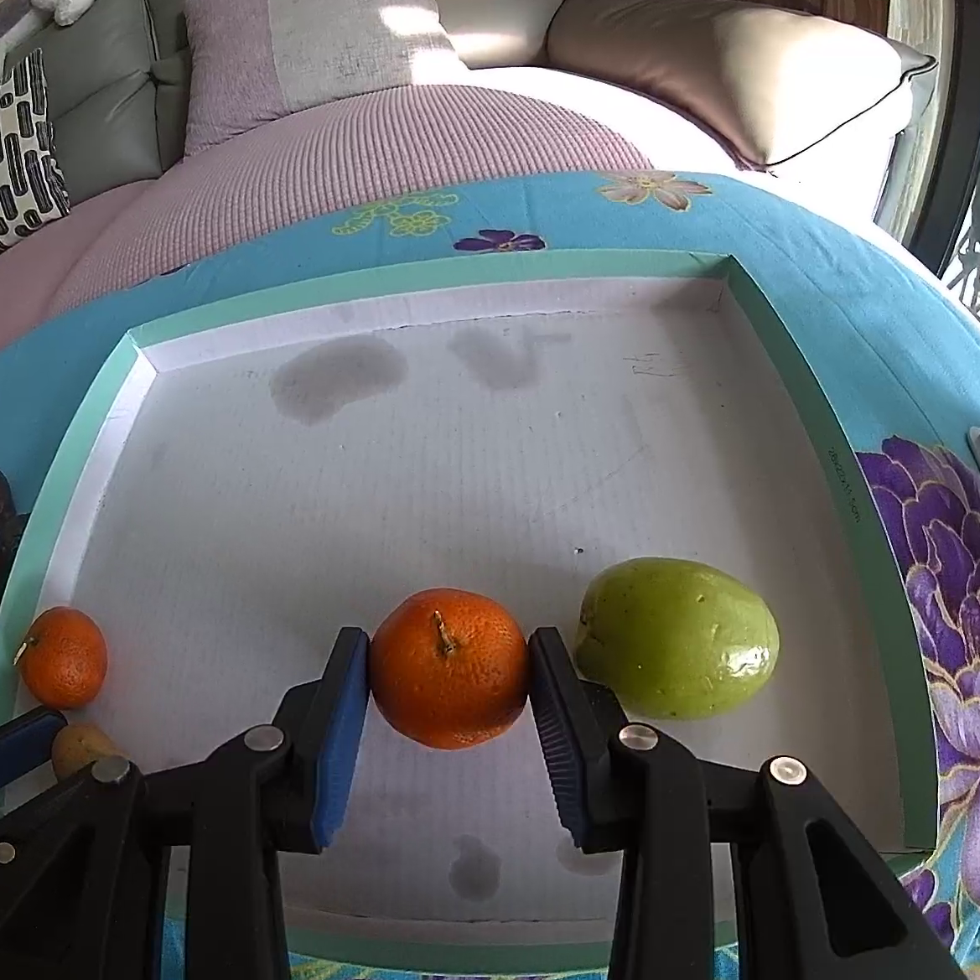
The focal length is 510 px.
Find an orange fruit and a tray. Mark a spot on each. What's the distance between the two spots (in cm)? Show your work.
Orange fruit: at (448, 666), depth ≈ 10.5 cm
Tray: at (276, 465), depth ≈ 18.7 cm
Difference across the image ≈ 8.1 cm
Depth difference = 18.7 - 10.5 = 8.2 cm
Total distance = sqrt(difference across the image^2 + depth difference^2) = sqrt(8.1^2 + 8.2^2) = 11.5 cm
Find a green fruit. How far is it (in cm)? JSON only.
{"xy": [681, 639], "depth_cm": 9.8}
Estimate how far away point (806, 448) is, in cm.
14.4
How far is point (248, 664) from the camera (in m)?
0.147
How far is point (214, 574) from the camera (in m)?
0.166
